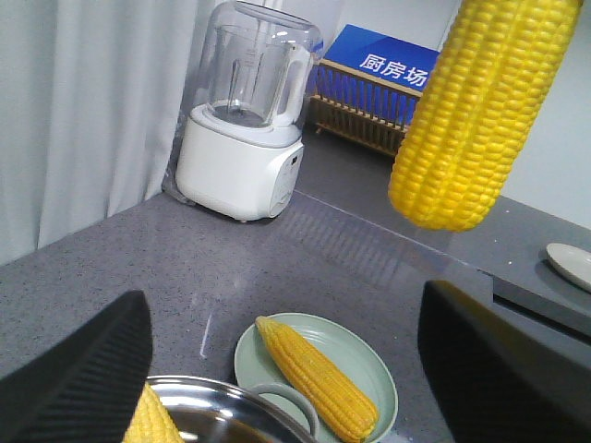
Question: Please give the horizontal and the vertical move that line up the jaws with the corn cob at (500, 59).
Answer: 0.076 m right, 0.060 m up

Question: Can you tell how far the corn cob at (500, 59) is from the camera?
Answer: 0.159 m

